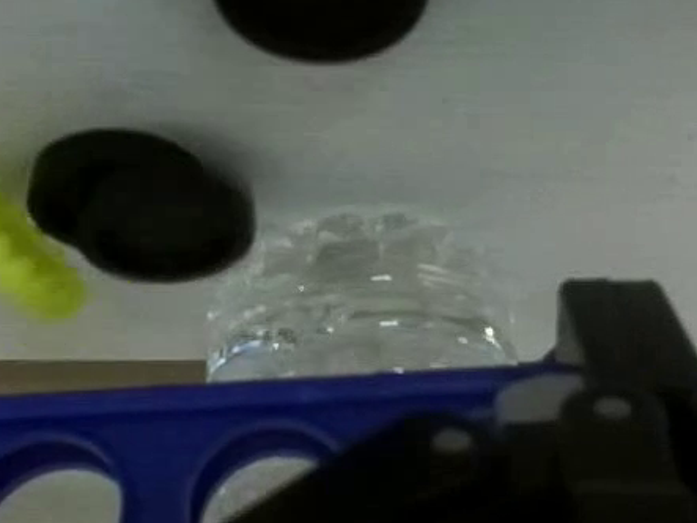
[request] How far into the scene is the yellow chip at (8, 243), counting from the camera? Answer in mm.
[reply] approx. 223mm
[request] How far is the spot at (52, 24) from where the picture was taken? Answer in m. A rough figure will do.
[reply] approx. 0.18m
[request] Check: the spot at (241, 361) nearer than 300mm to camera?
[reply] yes
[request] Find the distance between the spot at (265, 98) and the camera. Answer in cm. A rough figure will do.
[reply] approx. 20cm
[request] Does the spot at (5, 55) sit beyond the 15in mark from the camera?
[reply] no
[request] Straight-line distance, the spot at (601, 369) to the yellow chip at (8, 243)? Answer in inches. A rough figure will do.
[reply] approx. 5in
